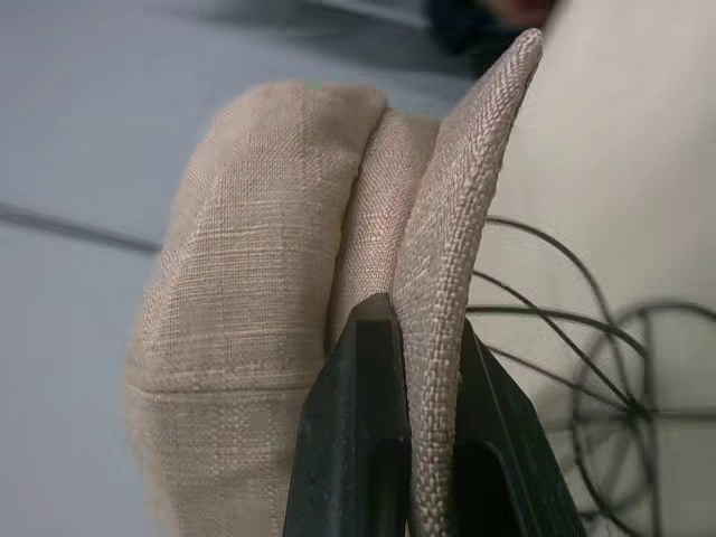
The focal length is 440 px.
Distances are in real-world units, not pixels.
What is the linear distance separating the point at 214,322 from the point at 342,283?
0.104 ft

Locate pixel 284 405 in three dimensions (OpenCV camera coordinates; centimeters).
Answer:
(-1.5, 2.8, 9.2)

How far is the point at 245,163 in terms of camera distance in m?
0.112

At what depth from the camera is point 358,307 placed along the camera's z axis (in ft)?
0.276

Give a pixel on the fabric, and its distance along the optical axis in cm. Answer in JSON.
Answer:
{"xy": [258, 337], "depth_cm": 9.5}

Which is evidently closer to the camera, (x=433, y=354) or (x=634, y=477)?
(x=433, y=354)

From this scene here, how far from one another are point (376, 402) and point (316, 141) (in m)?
0.080

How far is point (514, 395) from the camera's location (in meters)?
0.066

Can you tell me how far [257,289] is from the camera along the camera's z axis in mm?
99

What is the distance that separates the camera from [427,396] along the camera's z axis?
0.199ft

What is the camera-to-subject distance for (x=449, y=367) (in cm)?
6.2

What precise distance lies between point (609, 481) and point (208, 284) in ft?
0.980

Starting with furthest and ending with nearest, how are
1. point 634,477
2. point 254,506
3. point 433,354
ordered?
point 634,477, point 254,506, point 433,354

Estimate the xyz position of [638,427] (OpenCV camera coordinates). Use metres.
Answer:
(0.173, 0.098, 0.269)

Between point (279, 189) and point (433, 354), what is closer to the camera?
point (433, 354)

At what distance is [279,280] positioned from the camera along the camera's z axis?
101 millimetres

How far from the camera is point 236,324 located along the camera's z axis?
0.313 ft

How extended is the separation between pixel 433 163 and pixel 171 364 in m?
0.073
